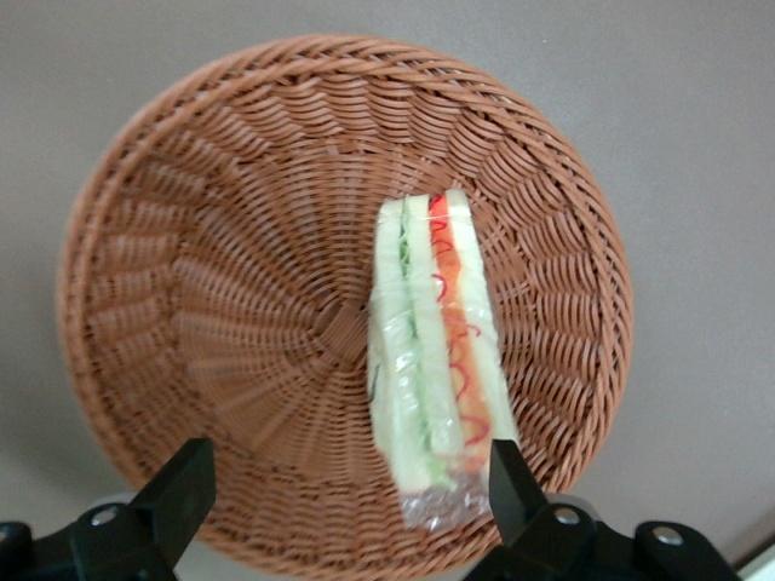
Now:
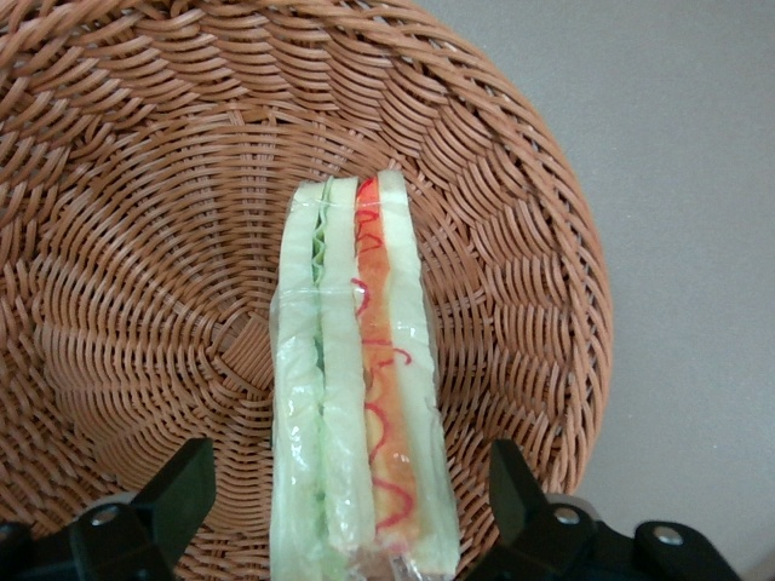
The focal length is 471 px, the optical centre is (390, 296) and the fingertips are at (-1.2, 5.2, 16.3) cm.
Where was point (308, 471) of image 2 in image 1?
[414, 407]
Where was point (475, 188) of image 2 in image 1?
[522, 202]
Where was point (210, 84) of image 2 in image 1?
[315, 125]
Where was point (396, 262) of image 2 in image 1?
[465, 261]
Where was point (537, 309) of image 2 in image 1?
[572, 296]
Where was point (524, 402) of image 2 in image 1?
[562, 371]
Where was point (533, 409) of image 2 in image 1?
[569, 376]
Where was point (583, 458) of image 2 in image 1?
[610, 414]
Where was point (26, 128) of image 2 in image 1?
[183, 166]
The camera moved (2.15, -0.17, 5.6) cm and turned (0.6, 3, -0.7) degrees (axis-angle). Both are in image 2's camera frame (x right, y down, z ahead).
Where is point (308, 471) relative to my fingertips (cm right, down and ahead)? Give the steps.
In image 1: (414, 407)
Lens distortion: small
Without the rotation = (414, 407) rotated by (-0.6, -3, 0.7) degrees = (388, 412)
Parallax in x = 388 − 308 = 80 px
Pixels from centre = 388 − 390 = -2 px
Depth = (focal length × move right − pixels from centre × move ahead) / parallax = (471 × 2.15 − (-2) × 5.6) / 80 = (1012.65 − (-11.2)) / 80 = 1023.85 / 80 = 12.8 cm
Right of the camera = (x − centre x) × depth / focal length = (308 − 390) × 12.8 / 471 = -2.2 cm
Down from the camera = (y − centre y) × depth / focal length = (471 − 296) × 12.8 / 471 = 4.8 cm
Offset = (right, down, depth) − fingertips = (-2.2, 4.8, 12.8) − (-1.2, 5.2, 16.3) = (-1.0, -0.4, -3.5) cm
If I closed now, would that point be between the fingertips? maybe
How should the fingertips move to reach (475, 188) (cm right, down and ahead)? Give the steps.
In image 1: (522, 202)
Lens distortion: small
Without the rotation = (522, 202) rotated by (-0.6, -3, 0.7) degrees = (497, 210)
Parallax in x = 497 − 475 = 22 px
Pixels from centre = 497 − 390 = 107 px
Depth = (focal length × move right − pixels from centre × move ahead) / parallax = (471 × 2.15 − 107 × 5.6) / 22 = (1012.65 − 599.2) / 22 = 413.45 / 22 = 18.8 cm
Right of the camera = (x − centre x) × depth / focal length = (475 − 390) × 18.8 / 471 = 3.4 cm
Down from the camera = (y − centre y) × depth / focal length = (188 − 296) × 18.8 / 471 = -4.3 cm
Offset = (right, down, depth) − fingertips = (3.4, -4.3, 18.8) − (-1.2, 5.2, 16.3) = (4.6, -9.5, 2.5) cm
If I closed now, would that point be between the fingertips? no
